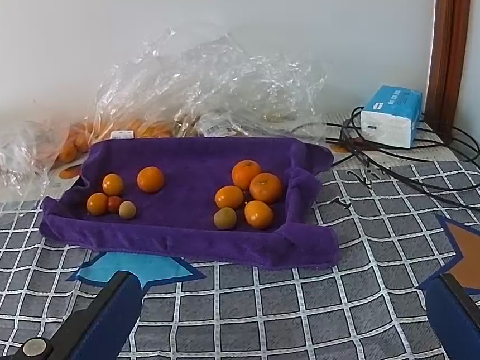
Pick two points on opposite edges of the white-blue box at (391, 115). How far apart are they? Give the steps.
Real size ≈ 10.2 cm
Edge pixels: (360, 109), (419, 122)
Size in the image = sqrt((419 - 360)^2 + (122 - 109)^2) = 60 px
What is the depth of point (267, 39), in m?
0.610
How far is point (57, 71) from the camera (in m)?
0.576
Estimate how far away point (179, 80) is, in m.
0.591
